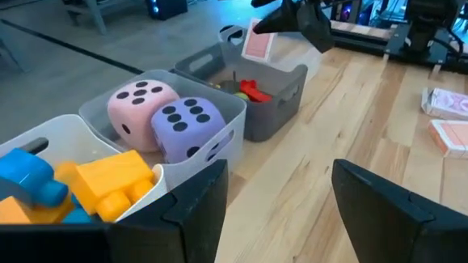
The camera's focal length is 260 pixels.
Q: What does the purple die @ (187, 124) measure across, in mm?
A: ~80 mm.
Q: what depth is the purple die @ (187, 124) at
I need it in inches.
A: ~12.1 in.
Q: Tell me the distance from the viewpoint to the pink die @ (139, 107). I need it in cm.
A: ~33.9 cm.
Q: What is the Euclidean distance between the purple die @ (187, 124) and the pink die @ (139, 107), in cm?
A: ~8.2 cm.
